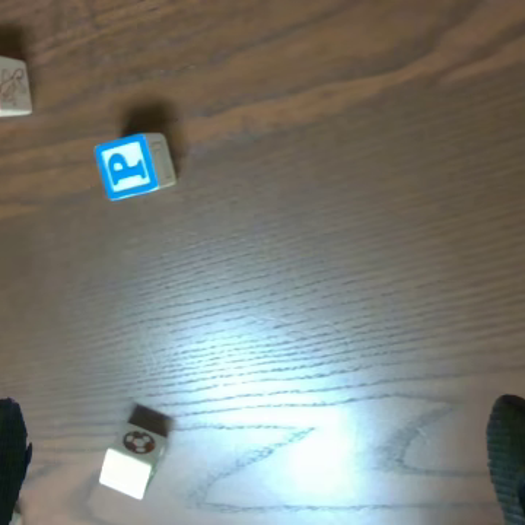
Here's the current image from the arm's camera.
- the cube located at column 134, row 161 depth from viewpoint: 25 cm.
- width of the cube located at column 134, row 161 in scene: 4 cm.
